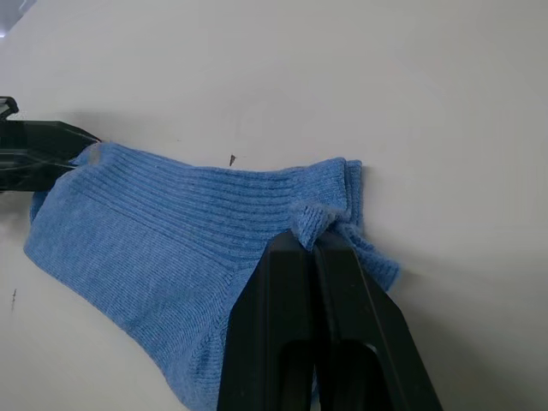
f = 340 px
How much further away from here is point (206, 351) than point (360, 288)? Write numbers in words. forty millimetres
